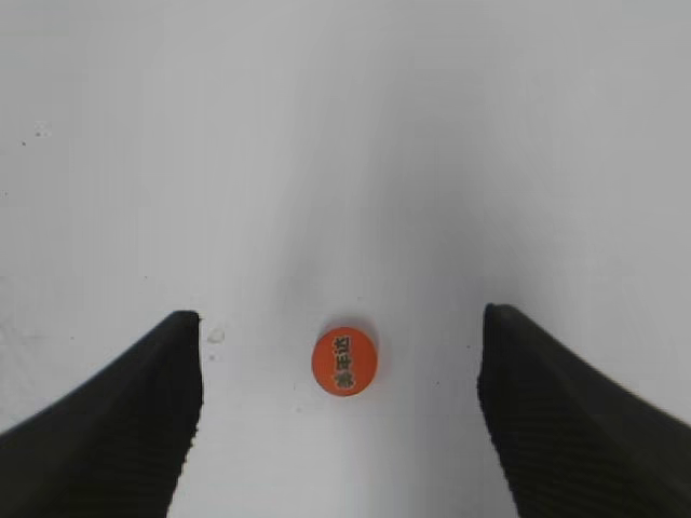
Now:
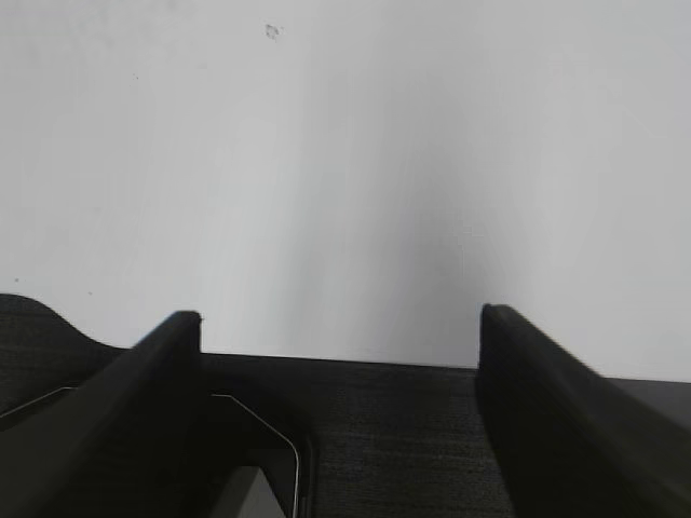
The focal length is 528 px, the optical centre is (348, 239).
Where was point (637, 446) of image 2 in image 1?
on the gripper
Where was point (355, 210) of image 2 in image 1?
out of view
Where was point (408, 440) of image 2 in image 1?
out of view
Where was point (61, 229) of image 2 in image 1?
out of view
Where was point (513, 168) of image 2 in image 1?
out of view
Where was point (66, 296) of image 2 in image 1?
out of view
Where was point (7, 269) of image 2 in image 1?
out of view
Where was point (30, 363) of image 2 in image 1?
out of view
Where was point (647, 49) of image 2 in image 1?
out of view
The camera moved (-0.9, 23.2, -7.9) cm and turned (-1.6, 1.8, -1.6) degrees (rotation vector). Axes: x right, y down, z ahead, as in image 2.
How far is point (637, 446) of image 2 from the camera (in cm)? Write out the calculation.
Same point in image 1: it moves with the camera, so can't triangulate
Estimated depth ≈ 6.9 cm
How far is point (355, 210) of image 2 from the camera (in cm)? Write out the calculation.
Same point in image 1: out of view, so can't triangulate
Estimated depth ≈ 28.7 cm
